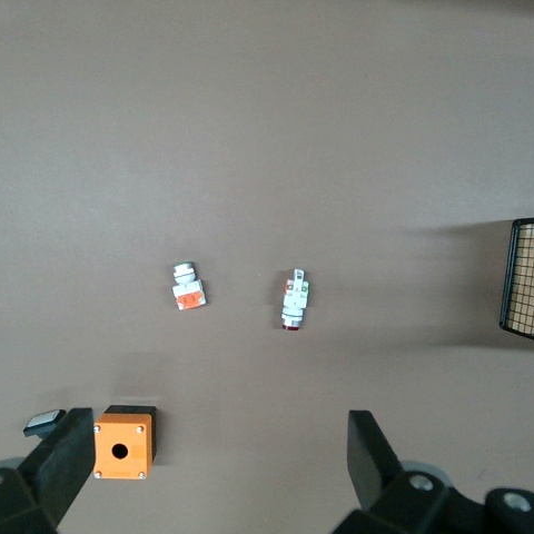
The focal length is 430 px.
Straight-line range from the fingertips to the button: 42 cm.
